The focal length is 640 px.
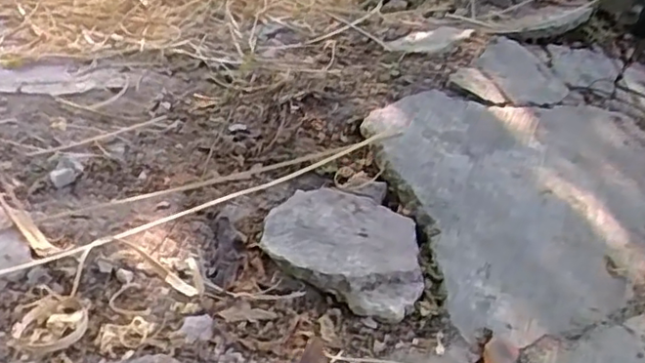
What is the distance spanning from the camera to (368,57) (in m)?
1.326

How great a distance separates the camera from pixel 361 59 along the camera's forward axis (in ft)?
4.293

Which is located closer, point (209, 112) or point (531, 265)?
point (531, 265)

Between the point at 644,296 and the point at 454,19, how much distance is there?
2.561 feet

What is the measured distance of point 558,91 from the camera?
1.211m

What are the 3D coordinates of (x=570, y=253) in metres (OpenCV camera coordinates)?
(0.346, 0.100, 0.895)

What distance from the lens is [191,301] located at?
74.1cm

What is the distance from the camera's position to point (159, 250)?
82.0 cm

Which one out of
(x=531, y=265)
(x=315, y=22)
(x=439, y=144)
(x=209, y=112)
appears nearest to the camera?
(x=531, y=265)

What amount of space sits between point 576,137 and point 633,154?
109mm

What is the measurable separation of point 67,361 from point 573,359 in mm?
560

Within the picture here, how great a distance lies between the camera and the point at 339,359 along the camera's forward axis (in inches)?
27.13

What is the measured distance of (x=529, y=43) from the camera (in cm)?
131.4

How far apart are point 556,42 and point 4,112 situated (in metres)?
1.085

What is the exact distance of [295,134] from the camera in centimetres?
101.7

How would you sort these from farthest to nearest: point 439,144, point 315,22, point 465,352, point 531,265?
point 315,22 → point 439,144 → point 531,265 → point 465,352

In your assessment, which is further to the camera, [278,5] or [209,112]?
[278,5]

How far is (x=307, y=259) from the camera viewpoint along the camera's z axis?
76.4cm

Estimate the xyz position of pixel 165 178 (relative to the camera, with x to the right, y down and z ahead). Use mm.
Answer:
(-232, -5, 947)

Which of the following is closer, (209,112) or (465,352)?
(465,352)

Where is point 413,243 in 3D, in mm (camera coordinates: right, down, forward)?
(121, 82, 845)

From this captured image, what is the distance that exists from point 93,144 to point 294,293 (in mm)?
458

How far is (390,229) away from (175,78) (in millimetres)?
626
